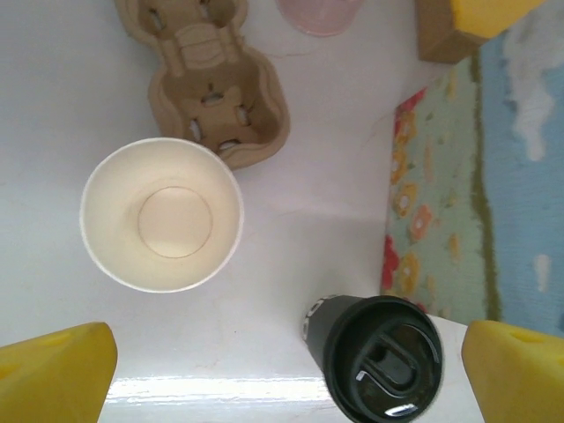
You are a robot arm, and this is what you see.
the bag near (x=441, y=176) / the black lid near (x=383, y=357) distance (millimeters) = 155
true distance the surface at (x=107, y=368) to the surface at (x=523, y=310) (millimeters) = 215
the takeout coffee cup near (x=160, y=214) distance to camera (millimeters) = 291
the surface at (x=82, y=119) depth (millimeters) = 303
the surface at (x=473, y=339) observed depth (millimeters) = 89
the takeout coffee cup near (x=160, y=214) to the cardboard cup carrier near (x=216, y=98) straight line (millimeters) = 121
